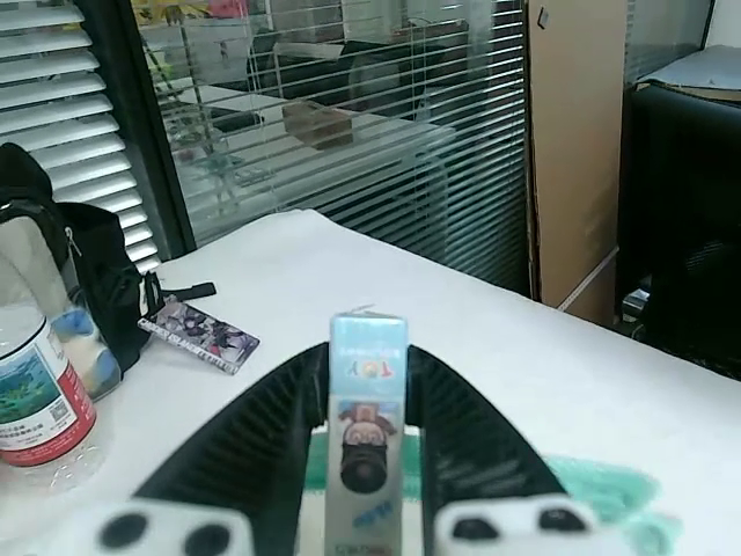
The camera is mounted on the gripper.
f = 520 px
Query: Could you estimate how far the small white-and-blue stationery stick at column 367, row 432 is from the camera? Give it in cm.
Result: About 12.8 centimetres.
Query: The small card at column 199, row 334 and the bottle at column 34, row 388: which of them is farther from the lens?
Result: The small card.
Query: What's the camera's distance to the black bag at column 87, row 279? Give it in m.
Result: About 0.410 metres.
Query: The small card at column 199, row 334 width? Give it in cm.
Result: About 3.7 centimetres.
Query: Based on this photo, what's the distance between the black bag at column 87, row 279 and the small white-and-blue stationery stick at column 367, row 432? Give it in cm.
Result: About 36.4 centimetres.
